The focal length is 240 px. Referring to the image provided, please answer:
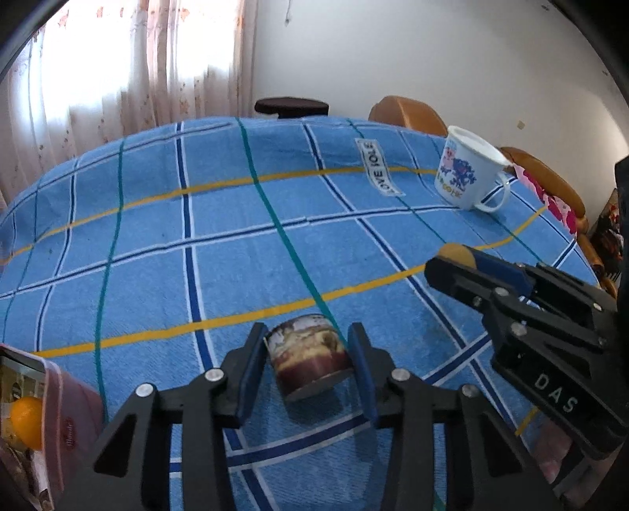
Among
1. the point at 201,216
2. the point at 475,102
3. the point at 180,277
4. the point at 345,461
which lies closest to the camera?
the point at 345,461

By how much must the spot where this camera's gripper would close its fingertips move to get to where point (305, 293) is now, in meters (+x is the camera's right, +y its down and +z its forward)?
(-0.001, -0.019, 0.027)

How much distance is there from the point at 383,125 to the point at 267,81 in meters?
2.23

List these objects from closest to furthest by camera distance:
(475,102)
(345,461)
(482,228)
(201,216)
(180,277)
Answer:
(345,461), (180,277), (201,216), (482,228), (475,102)

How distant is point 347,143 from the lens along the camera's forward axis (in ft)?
0.89

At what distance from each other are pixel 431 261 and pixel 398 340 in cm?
5.3

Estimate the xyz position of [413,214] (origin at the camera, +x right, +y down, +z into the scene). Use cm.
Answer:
(11.7, -6.0, 24.2)

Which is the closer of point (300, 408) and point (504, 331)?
point (504, 331)

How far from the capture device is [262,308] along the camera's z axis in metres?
0.15

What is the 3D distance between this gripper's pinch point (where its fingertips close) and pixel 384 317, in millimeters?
55

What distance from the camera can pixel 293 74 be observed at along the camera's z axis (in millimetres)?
1721

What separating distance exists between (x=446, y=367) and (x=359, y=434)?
7.1cm

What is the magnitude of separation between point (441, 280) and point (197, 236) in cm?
17.9

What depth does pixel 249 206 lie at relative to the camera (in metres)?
0.22

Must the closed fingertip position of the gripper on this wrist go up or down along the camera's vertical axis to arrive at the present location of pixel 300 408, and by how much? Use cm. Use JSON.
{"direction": "down", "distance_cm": 3.7}

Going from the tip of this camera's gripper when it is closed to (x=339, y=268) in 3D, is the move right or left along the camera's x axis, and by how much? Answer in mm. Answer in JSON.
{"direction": "right", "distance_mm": 23}

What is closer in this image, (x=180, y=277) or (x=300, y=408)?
(x=300, y=408)

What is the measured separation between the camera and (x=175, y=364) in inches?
4.45

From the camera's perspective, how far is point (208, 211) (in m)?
0.21

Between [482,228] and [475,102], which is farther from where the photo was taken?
[475,102]

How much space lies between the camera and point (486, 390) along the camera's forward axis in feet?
0.37

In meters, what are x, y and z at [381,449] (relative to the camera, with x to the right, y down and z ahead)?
(0.039, 0.094, 0.095)

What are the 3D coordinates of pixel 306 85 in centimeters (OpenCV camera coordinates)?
(-1.1, -172.9, 179.3)

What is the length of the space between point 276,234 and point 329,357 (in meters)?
0.13

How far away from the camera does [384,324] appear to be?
5.79 inches

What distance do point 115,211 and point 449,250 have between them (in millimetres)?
303

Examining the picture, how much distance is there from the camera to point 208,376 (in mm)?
74
